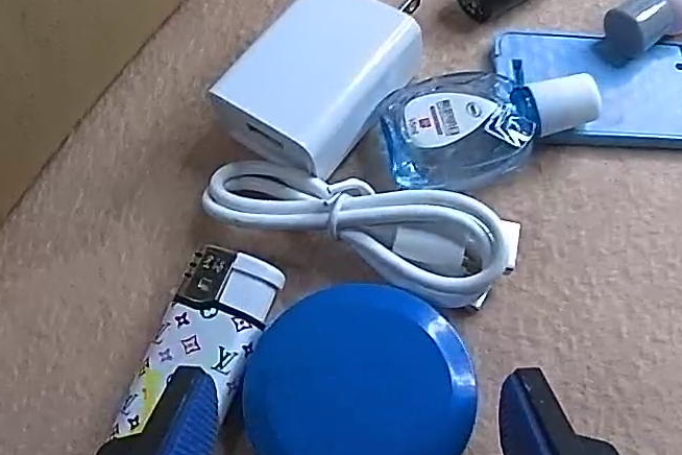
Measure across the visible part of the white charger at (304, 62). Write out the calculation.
Real size: about 3.8 cm
Opposite edges: (265, 29), (376, 121)
Apparent size = sqrt((376 - 265)^2 + (121 - 29)^2) = 144 px
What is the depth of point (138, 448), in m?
0.09
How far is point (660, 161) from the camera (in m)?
0.16
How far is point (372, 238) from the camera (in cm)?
14.7
